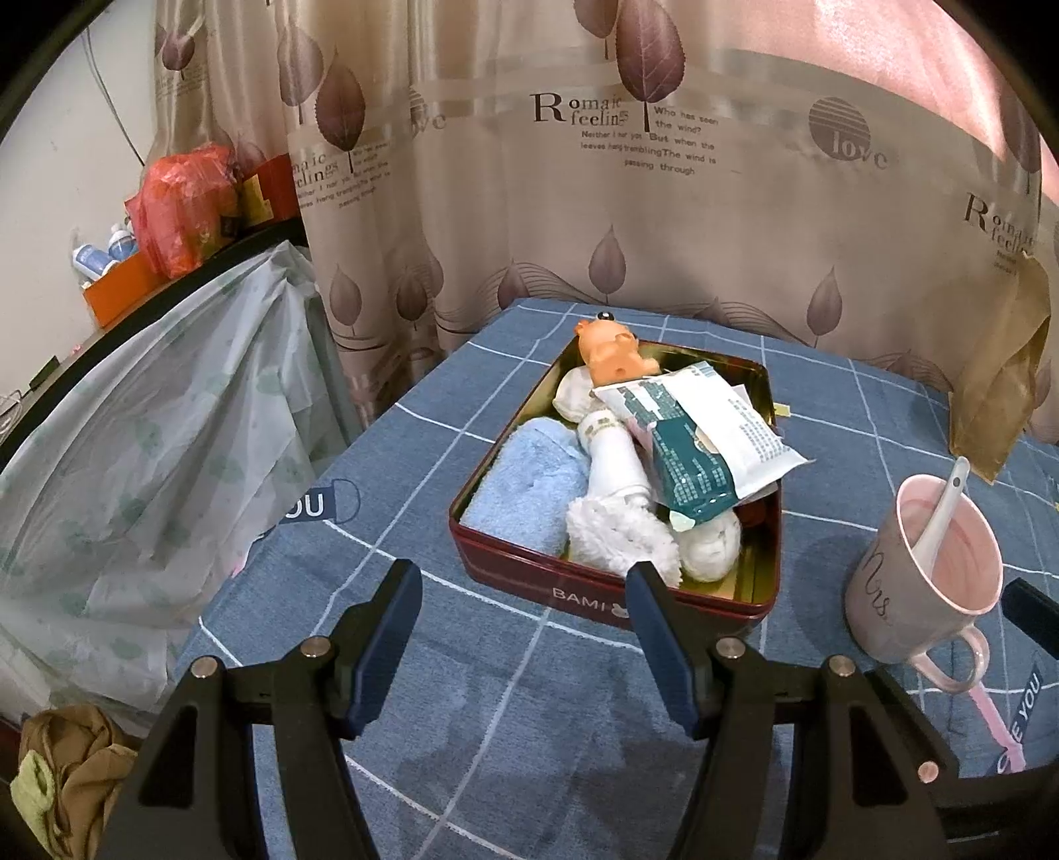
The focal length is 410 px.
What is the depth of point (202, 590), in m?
0.509
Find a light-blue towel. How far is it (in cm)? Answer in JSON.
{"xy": [538, 473], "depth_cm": 25.1}
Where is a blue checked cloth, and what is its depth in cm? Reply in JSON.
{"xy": [523, 733], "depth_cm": 16.3}
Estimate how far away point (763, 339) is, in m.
0.417
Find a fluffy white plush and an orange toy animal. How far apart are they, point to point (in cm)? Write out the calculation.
Fluffy white plush: pixel (612, 532), depth ~ 17.5 cm
Orange toy animal: pixel (612, 356), depth ~ 27.7 cm
Gap in the image plane ~ 10.7 cm
Depth gap = 27.7 - 17.5 = 10.2 cm
Straight-line distance = sqrt(gap in the image plane**2 + depth gap**2) = sqrt(10.7**2 + 10.2**2) = 14.8 cm
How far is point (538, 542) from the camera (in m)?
0.209
